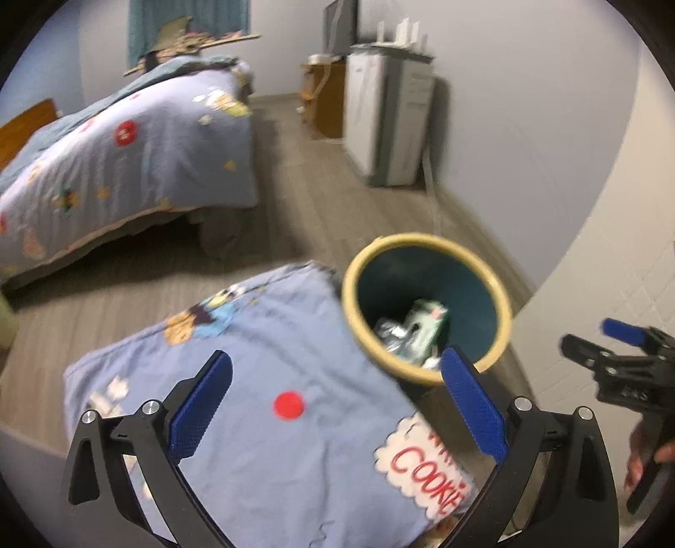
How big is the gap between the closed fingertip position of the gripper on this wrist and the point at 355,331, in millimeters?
185

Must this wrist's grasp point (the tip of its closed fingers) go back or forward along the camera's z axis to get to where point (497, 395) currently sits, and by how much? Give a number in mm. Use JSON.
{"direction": "back", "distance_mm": 61}

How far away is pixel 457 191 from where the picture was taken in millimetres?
896

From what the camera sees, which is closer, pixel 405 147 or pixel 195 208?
pixel 195 208

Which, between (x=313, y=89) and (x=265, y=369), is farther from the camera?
(x=313, y=89)

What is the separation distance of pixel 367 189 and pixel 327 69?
0.807m

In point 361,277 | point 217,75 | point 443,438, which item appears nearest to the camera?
point 361,277

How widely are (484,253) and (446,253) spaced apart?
19.46 inches

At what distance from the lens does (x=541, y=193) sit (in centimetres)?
52.7

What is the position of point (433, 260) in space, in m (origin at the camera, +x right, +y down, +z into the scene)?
(0.172, -0.033, 0.447)

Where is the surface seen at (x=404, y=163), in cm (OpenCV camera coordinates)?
(28.2, -48.9, 100.2)

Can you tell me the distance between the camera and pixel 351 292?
0.348m

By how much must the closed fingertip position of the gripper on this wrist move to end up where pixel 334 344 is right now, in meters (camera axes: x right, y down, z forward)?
(-0.005, 0.050, 0.196)

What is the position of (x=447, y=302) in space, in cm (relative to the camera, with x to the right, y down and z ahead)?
(21.8, 4.8, 48.5)

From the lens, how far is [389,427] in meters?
0.260

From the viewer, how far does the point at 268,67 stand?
213.7cm

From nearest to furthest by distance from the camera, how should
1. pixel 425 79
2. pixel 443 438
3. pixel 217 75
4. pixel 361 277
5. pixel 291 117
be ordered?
pixel 361 277 < pixel 443 438 < pixel 217 75 < pixel 425 79 < pixel 291 117

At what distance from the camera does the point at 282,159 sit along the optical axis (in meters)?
1.235

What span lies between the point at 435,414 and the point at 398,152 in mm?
940

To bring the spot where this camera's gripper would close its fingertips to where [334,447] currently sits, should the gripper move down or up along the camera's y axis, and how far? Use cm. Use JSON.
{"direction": "down", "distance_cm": 15.4}

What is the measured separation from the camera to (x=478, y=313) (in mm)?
405

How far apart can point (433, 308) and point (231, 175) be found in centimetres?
56.7

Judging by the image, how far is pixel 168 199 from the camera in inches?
21.66

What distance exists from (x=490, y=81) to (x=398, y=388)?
90.2 centimetres

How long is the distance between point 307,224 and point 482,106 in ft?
2.437

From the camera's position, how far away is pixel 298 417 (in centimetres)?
26.8

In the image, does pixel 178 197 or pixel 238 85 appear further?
pixel 238 85
